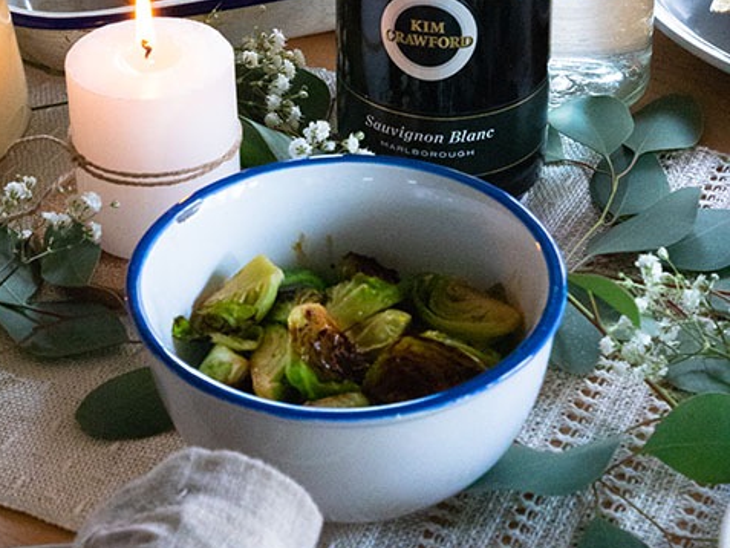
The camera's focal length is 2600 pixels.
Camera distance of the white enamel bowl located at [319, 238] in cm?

About 96.2 centimetres

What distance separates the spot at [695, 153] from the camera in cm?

About 108.2 centimetres

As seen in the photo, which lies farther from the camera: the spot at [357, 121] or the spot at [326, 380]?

The spot at [357, 121]

